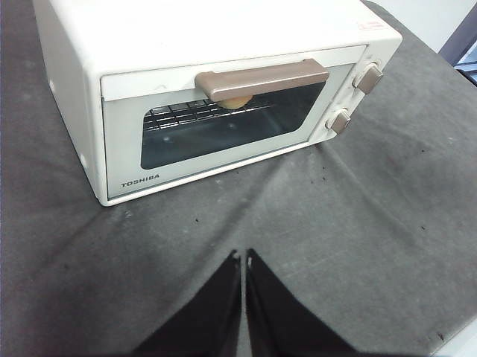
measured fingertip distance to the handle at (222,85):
17.3 cm
